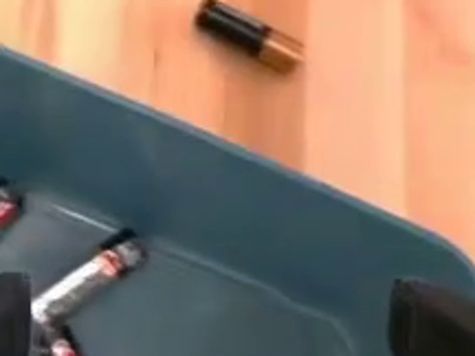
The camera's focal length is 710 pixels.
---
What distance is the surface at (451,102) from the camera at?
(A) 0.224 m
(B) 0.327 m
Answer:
(B) 0.327 m
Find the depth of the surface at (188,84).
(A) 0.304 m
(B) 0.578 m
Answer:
(A) 0.304 m
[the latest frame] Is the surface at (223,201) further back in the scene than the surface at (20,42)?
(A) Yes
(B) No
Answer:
(B) No
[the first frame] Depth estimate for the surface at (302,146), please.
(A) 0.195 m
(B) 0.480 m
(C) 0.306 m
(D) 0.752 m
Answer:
(C) 0.306 m
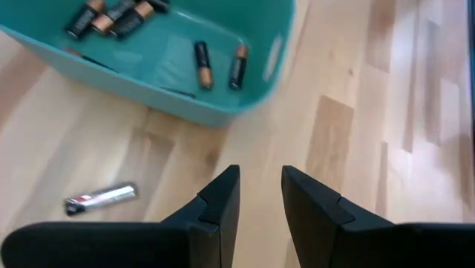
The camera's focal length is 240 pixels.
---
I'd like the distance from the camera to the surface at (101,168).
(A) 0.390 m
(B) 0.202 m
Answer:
(B) 0.202 m
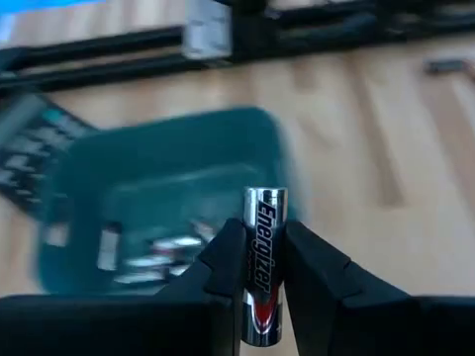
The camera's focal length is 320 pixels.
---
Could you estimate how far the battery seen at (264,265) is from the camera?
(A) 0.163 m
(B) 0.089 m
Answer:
(B) 0.089 m
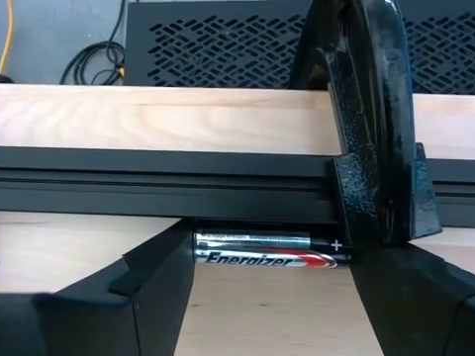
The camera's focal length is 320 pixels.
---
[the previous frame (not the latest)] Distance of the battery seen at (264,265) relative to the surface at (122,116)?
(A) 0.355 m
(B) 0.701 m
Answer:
(A) 0.355 m
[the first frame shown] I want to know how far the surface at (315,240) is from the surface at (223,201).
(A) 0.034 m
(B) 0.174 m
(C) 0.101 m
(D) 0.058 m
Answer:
(A) 0.034 m
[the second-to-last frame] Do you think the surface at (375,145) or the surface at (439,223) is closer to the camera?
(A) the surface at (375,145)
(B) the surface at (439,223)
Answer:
(B) the surface at (439,223)
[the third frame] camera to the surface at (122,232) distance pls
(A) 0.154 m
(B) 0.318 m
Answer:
(B) 0.318 m
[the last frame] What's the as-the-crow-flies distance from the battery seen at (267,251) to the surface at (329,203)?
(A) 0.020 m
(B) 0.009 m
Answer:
(A) 0.020 m
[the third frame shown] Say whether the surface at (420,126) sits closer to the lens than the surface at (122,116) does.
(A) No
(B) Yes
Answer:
(B) Yes
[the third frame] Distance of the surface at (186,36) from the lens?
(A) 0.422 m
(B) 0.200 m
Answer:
(A) 0.422 m
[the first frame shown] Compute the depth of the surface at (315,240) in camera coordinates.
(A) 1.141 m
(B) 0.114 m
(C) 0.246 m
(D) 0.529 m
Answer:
(C) 0.246 m
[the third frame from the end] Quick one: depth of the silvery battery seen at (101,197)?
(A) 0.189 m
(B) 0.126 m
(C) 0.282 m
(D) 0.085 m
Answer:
(A) 0.189 m
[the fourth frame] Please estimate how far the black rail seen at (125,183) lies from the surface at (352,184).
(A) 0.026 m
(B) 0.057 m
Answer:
(B) 0.057 m
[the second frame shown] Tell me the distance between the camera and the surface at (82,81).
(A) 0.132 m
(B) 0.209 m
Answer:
(B) 0.209 m
